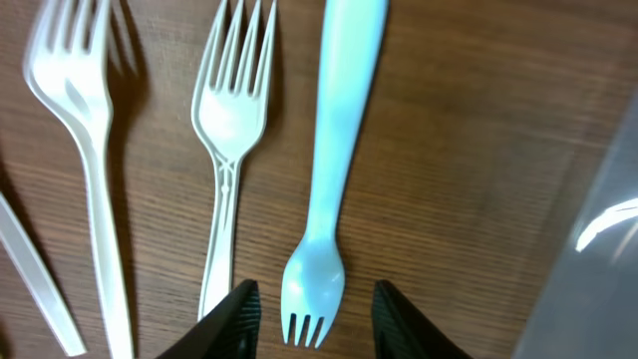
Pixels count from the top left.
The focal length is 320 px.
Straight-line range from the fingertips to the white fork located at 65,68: 4.6 inches.
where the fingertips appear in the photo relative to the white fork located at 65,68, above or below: Below.
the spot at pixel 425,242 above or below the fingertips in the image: Above.
